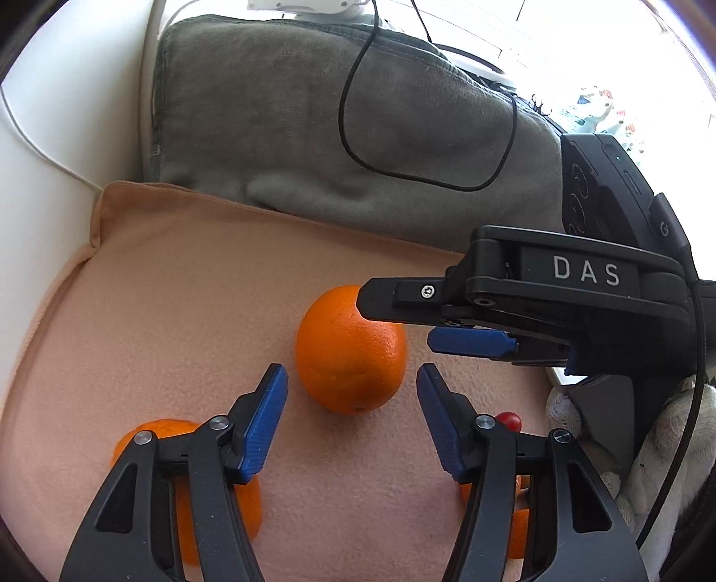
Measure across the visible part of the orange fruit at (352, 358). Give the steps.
Physical size ≈ 6.3 cm
Edges: (305, 314), (393, 395)
Size in the image = sqrt((393 - 305)^2 + (395 - 314)^2) = 120 px
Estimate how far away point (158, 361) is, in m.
0.137
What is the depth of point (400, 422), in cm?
16.1
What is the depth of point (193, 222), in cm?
21.4
